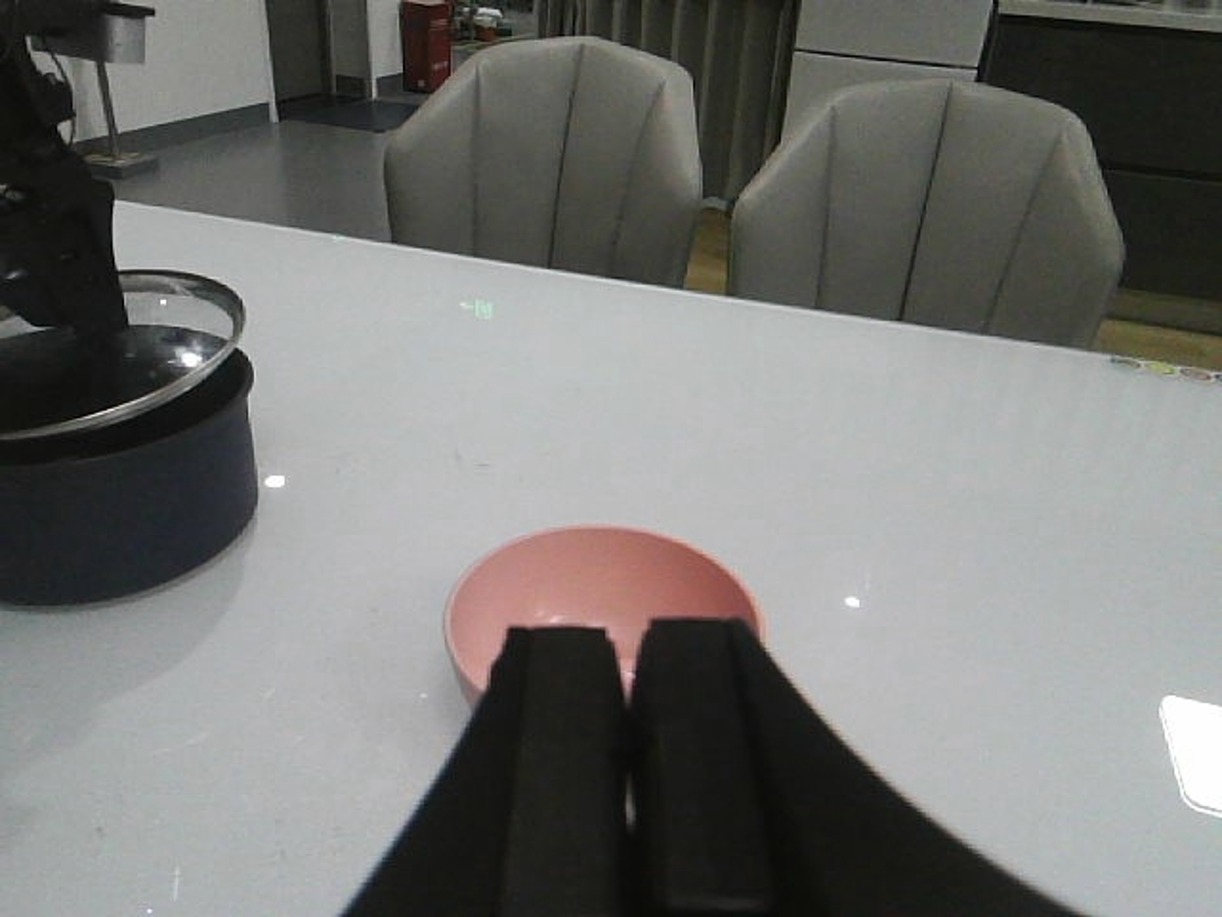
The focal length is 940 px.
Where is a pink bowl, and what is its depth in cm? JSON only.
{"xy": [608, 577], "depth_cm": 46.1}
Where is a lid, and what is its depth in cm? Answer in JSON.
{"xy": [65, 383], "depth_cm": 46.6}
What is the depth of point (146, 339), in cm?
50.0
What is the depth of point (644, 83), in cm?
135.5
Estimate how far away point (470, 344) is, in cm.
79.7
